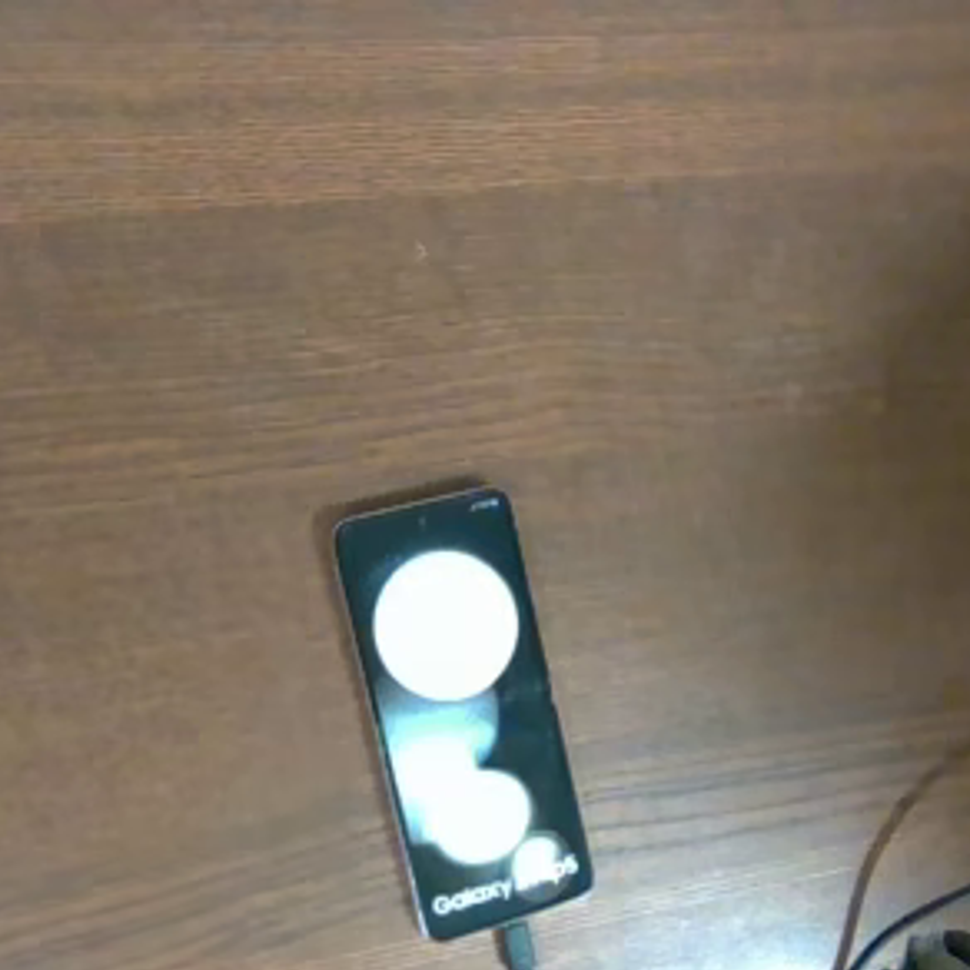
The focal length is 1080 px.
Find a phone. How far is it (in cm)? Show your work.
Position in the image: (430, 553)
Edges: (415, 504), (513, 918)
Size in the image = √((513 − 415)² + (918 − 504)²) = 425 px
Real size ≈ 16.3 cm
Distance from the camera = focal length × real size ÷ size in the image = 1080 × 16.3 ÷ 425 = 41.4 cm
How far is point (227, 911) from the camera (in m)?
0.396
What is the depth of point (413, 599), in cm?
40.6
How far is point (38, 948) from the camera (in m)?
0.380
